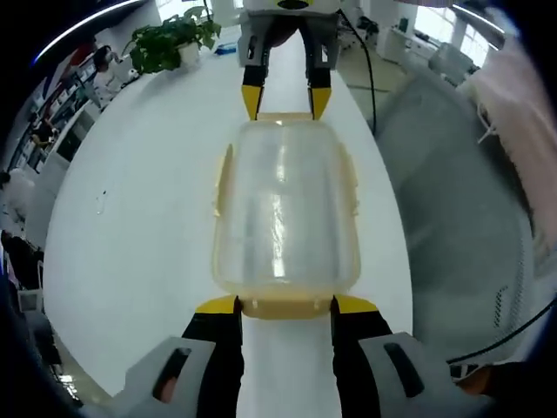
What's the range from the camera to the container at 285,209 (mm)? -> 194 millimeters
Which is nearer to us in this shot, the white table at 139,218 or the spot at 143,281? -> The spot at 143,281
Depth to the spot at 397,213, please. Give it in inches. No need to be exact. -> 9 inches
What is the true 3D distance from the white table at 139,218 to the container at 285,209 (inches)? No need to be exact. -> 10 inches
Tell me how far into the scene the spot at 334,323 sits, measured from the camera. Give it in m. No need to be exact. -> 0.08 meters
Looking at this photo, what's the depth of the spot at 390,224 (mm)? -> 226 millimeters
